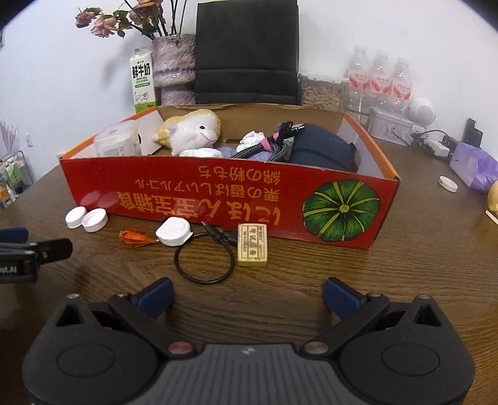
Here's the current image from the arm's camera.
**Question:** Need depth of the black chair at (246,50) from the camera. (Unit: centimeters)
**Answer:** 42.5 cm

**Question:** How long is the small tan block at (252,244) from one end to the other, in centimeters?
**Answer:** 3.2 cm

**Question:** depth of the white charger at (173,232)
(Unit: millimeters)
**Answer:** 183 mm

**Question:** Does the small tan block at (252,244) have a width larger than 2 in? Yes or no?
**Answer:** no

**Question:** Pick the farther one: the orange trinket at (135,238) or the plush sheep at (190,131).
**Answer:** the plush sheep

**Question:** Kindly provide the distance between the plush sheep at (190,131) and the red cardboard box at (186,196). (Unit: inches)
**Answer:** 5.1 in

